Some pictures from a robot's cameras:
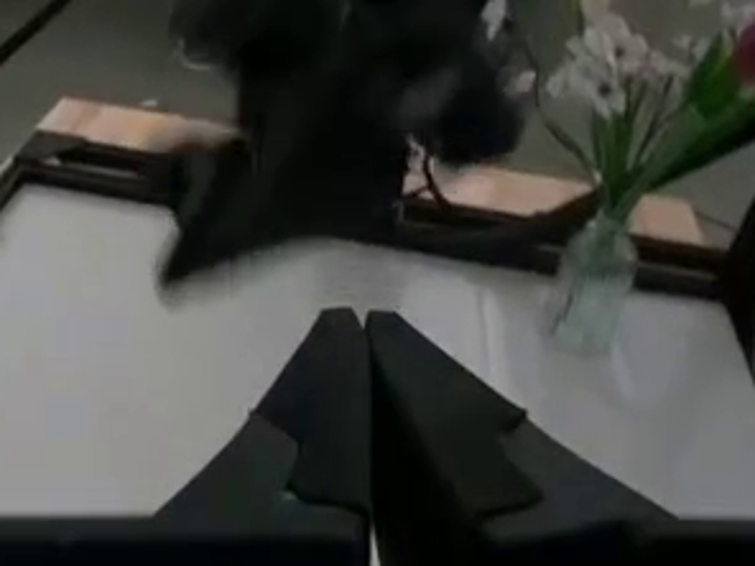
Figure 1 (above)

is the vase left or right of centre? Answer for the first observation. Right
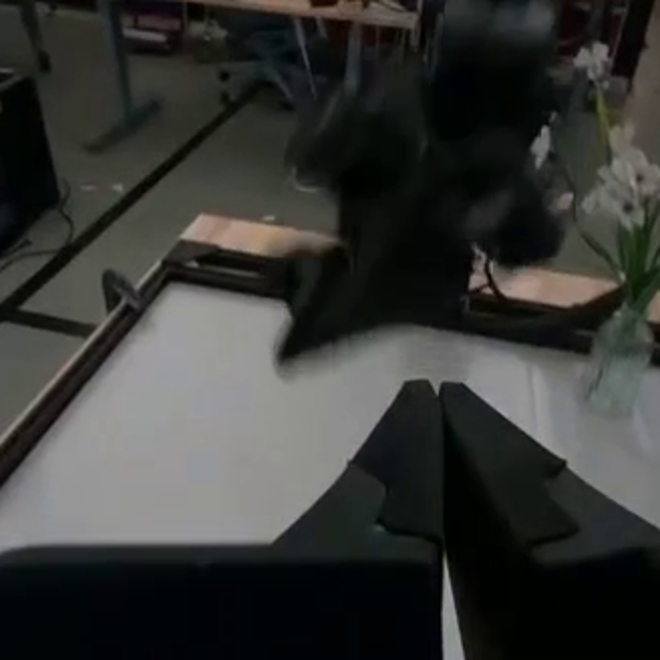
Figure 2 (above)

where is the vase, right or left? Right
